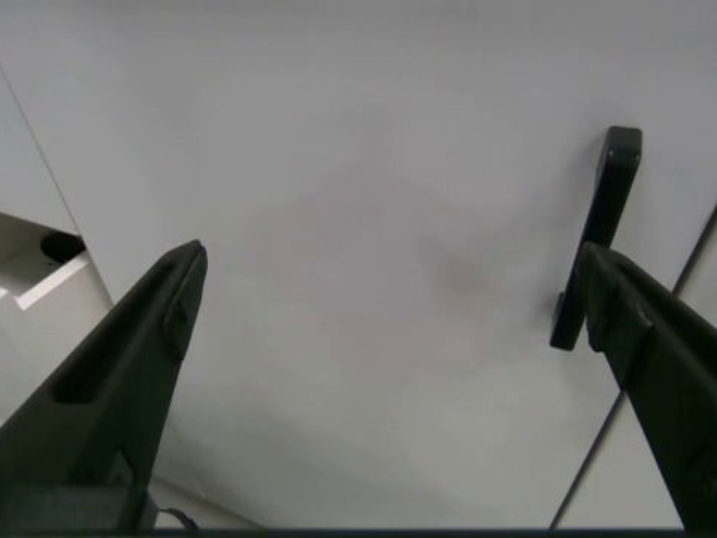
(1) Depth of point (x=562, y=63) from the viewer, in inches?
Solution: Around 6.7 in
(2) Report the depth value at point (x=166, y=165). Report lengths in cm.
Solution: Around 29.7 cm
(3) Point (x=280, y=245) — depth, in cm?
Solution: Around 29.6 cm
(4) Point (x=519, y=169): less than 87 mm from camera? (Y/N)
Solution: N
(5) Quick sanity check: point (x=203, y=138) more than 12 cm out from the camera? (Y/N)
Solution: Y
